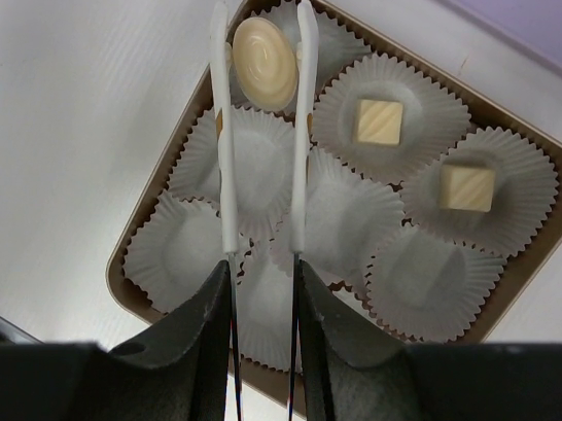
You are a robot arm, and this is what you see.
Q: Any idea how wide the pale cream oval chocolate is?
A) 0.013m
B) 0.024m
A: B
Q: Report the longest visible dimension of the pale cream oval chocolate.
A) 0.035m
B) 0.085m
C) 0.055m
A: A
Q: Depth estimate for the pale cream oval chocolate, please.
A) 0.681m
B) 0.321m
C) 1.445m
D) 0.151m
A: D
